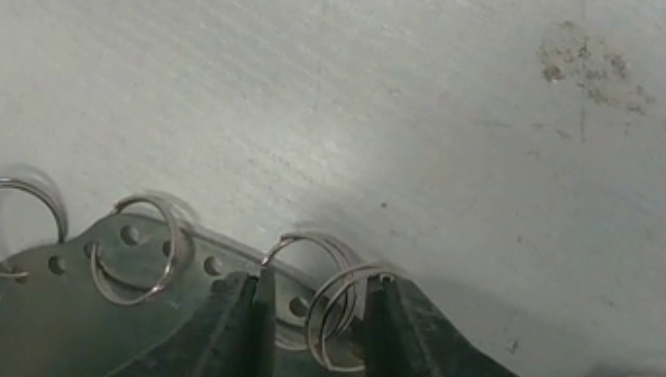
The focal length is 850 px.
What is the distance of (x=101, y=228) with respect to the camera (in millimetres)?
180

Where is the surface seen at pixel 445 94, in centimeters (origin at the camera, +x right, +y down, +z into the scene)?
(2.1, -1.8, 15.8)

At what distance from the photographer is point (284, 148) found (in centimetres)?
16.7

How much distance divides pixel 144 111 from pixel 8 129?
33 millimetres

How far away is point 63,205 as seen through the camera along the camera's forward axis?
182 millimetres

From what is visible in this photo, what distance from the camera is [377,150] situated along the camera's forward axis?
0.534 ft

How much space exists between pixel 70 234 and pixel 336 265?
60 millimetres

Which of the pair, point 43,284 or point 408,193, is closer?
point 408,193

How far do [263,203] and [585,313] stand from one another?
6.6 cm

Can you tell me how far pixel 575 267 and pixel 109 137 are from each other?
97mm

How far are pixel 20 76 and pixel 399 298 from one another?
0.101m

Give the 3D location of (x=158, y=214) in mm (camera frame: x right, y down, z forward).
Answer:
(-37, 5, 177)

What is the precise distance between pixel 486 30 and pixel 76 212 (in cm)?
9.4

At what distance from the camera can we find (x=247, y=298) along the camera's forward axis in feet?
0.420

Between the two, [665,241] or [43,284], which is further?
[43,284]

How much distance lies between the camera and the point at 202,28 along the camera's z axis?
0.166 meters

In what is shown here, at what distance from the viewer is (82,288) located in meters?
0.183

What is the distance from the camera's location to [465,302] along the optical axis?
16.5cm

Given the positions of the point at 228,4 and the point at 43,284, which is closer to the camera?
the point at 228,4

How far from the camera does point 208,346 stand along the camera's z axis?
103 mm

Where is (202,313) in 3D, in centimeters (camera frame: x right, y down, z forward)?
(-1.8, 1.7, 11.6)
